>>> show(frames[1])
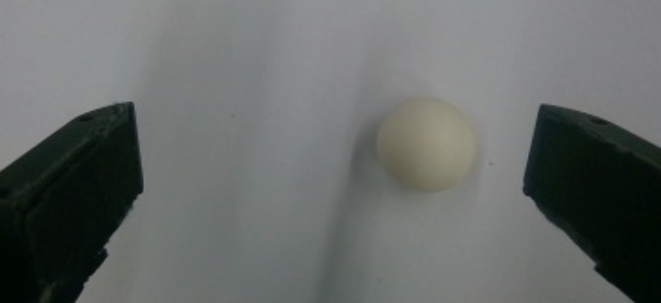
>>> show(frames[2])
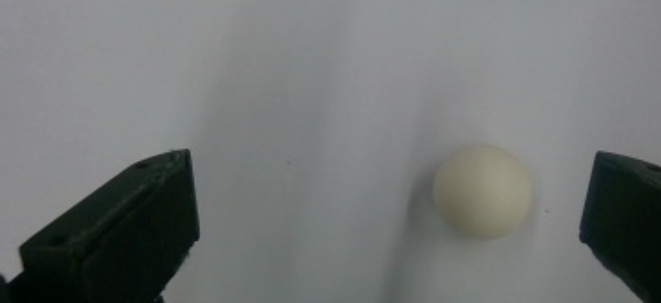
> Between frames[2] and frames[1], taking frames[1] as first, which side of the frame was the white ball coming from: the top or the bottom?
the top
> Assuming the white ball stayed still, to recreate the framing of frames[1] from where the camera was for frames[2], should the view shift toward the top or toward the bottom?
toward the bottom
